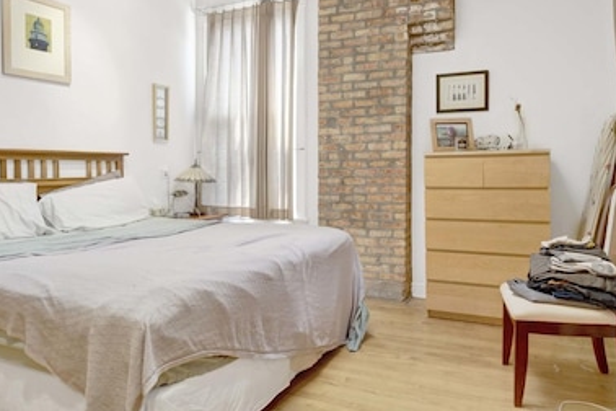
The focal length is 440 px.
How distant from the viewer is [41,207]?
296 centimetres

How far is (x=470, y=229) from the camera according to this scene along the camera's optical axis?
3.16 metres

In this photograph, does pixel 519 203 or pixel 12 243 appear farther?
pixel 519 203

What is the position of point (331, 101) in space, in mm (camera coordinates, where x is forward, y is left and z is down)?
(3900, -211, -942)

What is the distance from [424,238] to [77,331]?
2.77 metres

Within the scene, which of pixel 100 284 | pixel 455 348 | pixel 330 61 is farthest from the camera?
pixel 330 61

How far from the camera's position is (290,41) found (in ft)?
13.4

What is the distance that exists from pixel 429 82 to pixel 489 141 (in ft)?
2.27

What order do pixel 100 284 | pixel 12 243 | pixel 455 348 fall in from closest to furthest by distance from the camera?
pixel 100 284 → pixel 12 243 → pixel 455 348

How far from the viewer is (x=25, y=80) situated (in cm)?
305

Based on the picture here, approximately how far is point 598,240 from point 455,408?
4.57 feet

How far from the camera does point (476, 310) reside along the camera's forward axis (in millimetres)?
3191

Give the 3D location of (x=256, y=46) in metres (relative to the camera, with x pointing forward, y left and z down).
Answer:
(4.22, 0.51, -1.58)

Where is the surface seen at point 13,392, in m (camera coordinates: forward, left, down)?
(1.70, 1.08, 0.67)

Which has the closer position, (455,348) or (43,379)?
(43,379)

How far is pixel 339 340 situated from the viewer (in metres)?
2.71

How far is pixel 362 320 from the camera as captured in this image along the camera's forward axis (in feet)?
9.50

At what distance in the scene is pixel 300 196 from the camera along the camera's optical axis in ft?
14.1

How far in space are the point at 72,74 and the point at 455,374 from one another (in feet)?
11.1

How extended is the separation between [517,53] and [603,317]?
7.00ft

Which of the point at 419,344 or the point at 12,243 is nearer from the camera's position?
the point at 12,243

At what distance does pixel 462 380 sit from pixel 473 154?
1.49m

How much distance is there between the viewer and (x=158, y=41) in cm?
415
